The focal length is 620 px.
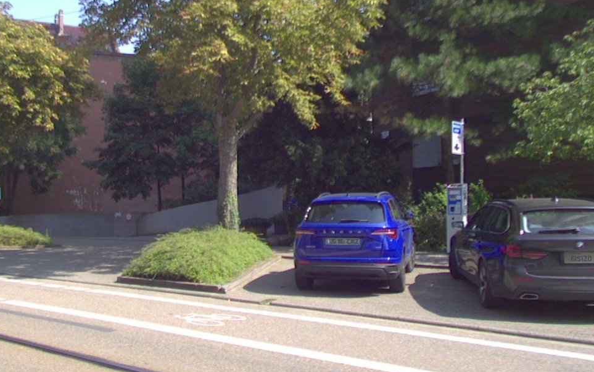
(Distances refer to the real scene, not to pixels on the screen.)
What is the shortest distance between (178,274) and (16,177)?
28996 millimetres

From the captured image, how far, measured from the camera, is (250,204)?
109ft

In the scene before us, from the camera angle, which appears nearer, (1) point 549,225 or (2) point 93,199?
(1) point 549,225

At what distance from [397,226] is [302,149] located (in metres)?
8.07

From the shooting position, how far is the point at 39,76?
66.3 ft

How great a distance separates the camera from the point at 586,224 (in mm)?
7975

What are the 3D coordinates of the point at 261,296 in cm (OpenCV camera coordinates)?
(-57, 171, 981)

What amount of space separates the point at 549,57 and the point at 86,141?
3463 cm

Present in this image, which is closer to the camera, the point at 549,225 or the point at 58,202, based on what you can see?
the point at 549,225

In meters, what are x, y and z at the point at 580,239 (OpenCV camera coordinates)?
(3.36, 0.63, 7.91)

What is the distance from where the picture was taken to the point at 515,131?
697 inches

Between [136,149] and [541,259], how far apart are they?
27.5 m

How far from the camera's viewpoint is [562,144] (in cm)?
1485

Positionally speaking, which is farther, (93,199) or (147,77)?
(93,199)

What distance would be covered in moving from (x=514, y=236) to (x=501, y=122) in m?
14.4

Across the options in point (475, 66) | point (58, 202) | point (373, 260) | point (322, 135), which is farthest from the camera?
point (58, 202)

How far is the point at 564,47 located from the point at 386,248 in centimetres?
831

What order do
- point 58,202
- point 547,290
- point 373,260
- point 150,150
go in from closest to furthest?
point 547,290, point 373,260, point 150,150, point 58,202

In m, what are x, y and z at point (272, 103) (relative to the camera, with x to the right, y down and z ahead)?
(-0.64, -2.04, 15.82)

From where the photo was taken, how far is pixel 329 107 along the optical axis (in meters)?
17.9

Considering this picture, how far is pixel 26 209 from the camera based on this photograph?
41.6 meters

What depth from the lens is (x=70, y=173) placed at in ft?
142

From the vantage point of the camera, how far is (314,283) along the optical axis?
10.8 m
